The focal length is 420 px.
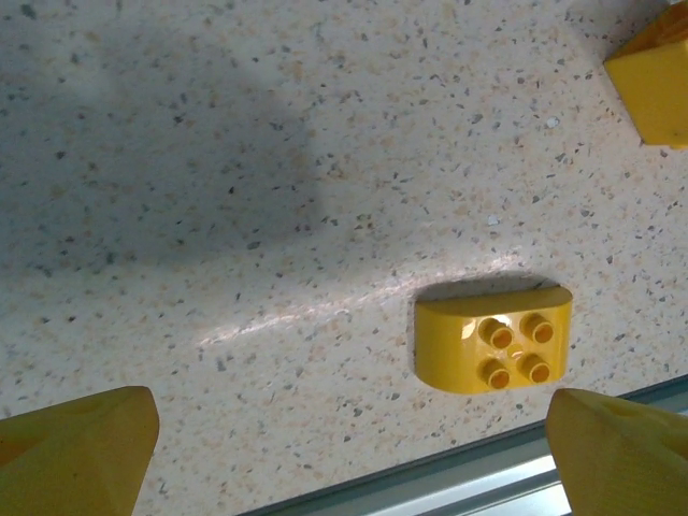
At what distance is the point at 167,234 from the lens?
14.0 centimetres

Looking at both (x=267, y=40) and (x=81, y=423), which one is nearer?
(x=81, y=423)

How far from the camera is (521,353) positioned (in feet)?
0.499

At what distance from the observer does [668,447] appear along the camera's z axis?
0.214 ft

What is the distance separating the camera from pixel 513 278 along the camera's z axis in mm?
166

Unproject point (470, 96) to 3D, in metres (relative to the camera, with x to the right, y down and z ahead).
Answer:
(0.044, -0.056, 0.145)

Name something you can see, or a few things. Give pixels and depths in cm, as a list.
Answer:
- metal rail (452, 489): 18.4 cm
- yellow brick (492, 339): 14.7 cm

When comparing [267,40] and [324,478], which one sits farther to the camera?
[324,478]

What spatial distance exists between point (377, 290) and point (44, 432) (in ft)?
0.359

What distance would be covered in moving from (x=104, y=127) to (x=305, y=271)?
3.11 inches

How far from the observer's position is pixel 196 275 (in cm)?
14.5

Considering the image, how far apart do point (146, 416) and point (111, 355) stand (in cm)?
6.9

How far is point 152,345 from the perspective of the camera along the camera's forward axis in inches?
5.84

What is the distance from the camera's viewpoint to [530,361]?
15.2 cm

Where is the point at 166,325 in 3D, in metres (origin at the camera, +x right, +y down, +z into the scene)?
(-0.063, 0.024, 0.147)

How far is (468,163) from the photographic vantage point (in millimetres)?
151

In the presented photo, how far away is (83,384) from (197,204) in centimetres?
7.7

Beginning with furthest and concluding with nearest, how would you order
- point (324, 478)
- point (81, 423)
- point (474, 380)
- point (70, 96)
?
point (324, 478), point (474, 380), point (70, 96), point (81, 423)
